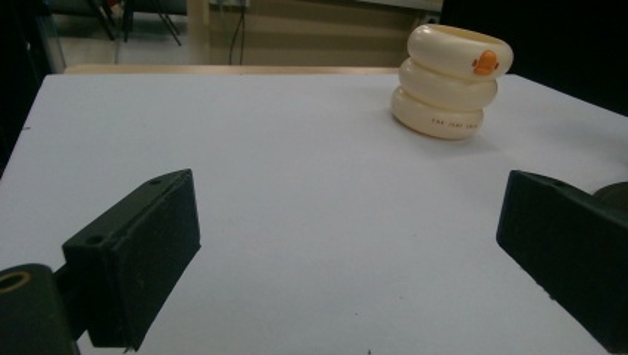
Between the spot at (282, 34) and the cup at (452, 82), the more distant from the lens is the spot at (282, 34).
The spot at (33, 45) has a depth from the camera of 1118 mm.
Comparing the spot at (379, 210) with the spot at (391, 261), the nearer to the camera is the spot at (391, 261).
